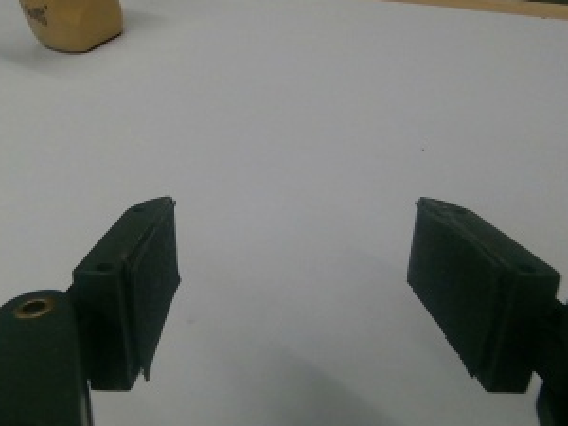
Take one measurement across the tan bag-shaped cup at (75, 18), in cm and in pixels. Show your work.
True size ≈ 7.6 cm
Edge pixels: (27, 18), (122, 18)
Size in the image = 122 - 27 = 95 px
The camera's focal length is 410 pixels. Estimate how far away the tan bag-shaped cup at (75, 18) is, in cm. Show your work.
Distance = focal length * true size / size in the image = 410 * 7.6 / 95 = 32.8 cm
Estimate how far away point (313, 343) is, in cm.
13.9
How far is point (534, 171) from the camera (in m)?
0.185
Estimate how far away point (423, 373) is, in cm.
12.7
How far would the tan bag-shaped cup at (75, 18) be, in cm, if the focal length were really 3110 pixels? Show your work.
Distance = focal length * true size / size in the image = 3110 * 7.6 / 95 = 248.8 cm
